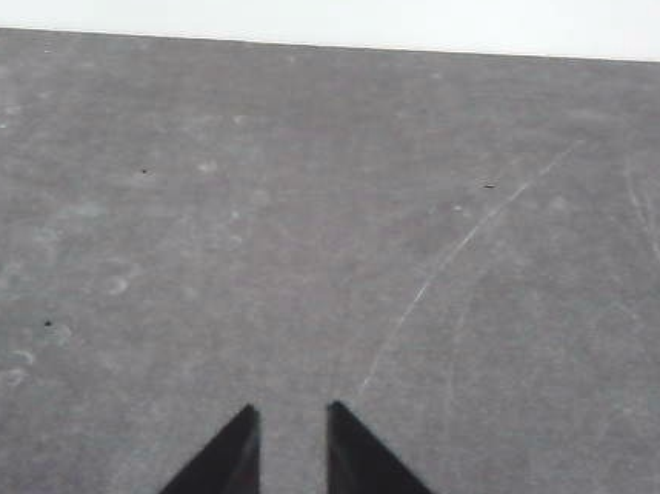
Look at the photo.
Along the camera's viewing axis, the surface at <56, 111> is twenty inches out.
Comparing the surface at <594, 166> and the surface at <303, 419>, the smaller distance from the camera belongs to the surface at <303, 419>.
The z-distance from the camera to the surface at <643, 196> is nineteen inches.
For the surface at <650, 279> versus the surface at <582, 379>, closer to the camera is the surface at <582, 379>.
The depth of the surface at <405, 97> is twenty-four inches.
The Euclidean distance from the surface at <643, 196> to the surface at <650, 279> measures four inches.
